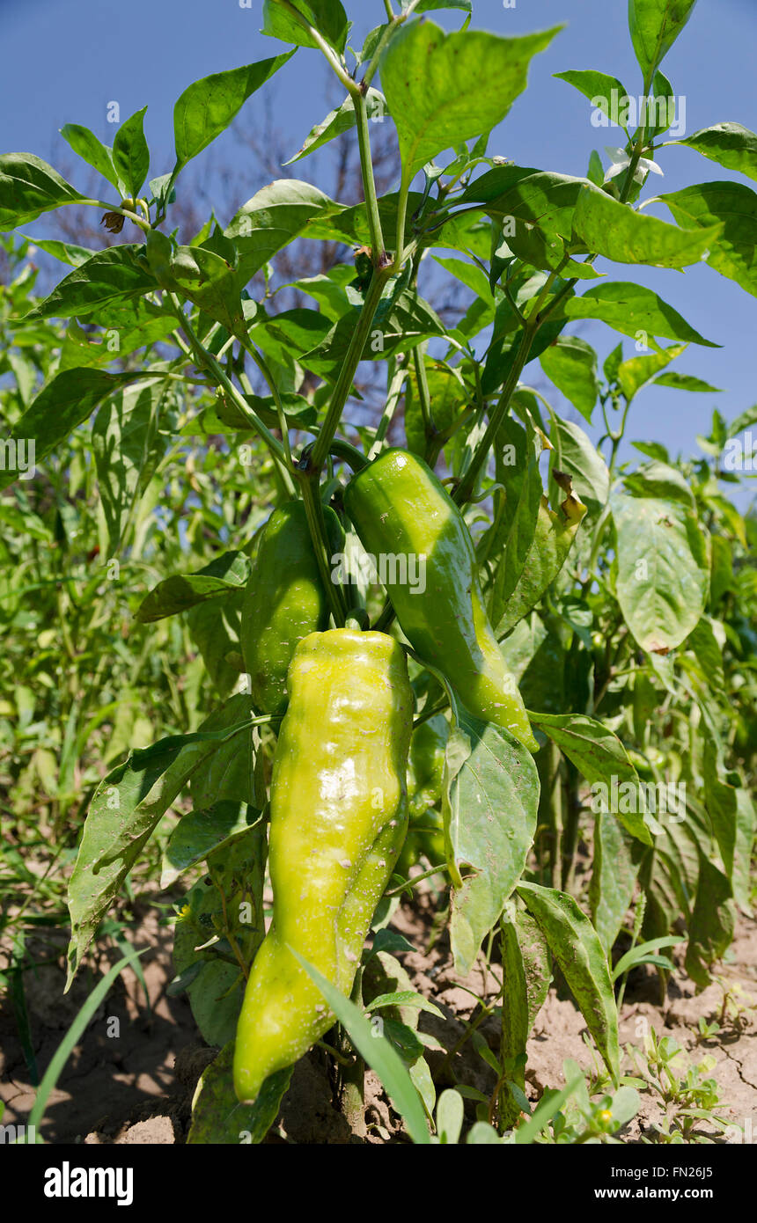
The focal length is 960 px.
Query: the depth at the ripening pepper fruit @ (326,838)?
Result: 0.276 metres
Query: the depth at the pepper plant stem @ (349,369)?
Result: 0.306 metres
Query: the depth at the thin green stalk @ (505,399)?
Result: 0.329 metres
